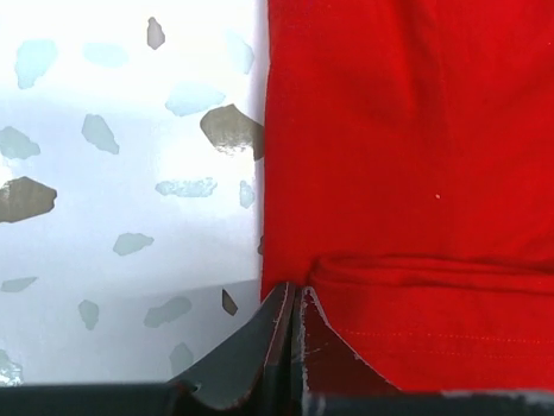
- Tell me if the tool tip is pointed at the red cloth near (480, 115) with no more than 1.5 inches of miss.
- no
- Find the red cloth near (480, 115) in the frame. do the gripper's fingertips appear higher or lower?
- Lower.
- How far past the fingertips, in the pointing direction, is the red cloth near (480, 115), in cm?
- Approximately 5.8 centimetres.
